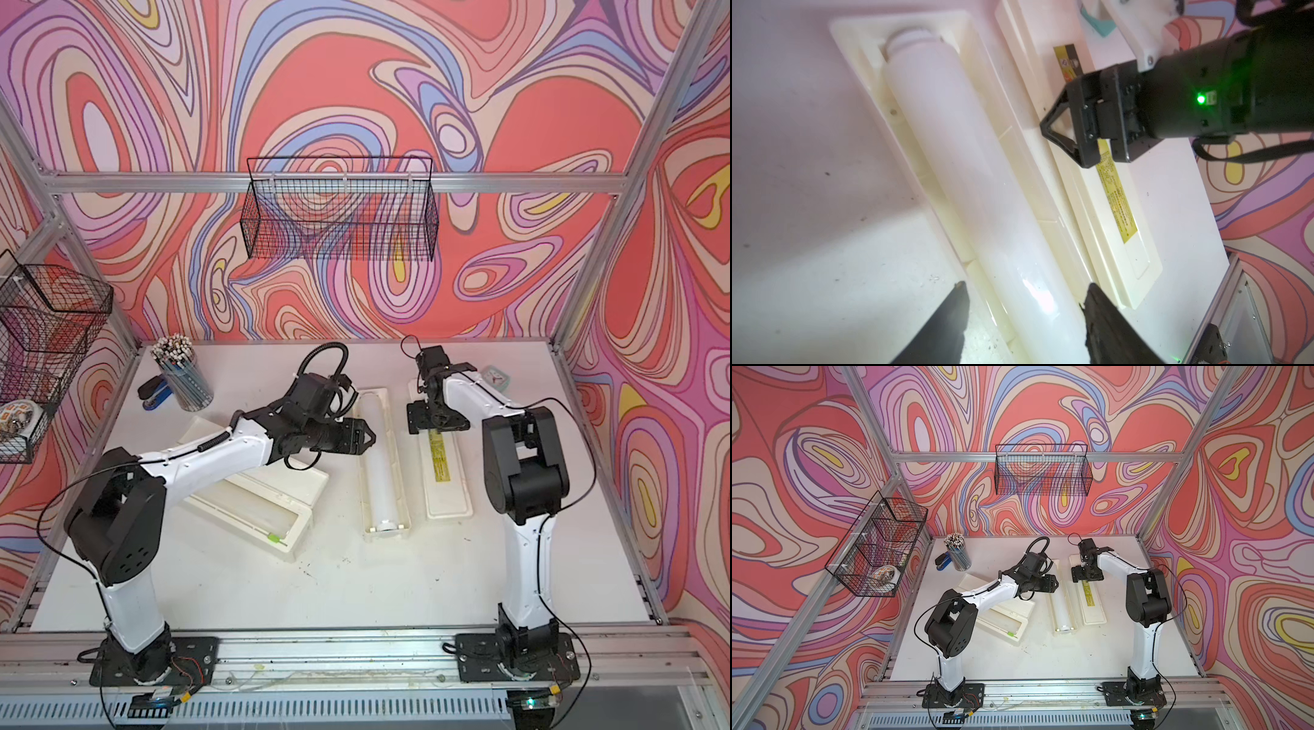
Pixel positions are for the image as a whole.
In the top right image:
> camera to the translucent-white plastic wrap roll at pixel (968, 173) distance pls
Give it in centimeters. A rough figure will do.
Roughly 15 cm
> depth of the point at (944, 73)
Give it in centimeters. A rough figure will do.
Roughly 14 cm
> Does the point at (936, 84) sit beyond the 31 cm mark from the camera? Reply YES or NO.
NO
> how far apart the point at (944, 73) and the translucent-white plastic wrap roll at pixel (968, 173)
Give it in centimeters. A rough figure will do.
Roughly 7 cm
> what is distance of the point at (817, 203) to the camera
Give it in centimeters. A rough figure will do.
Roughly 14 cm
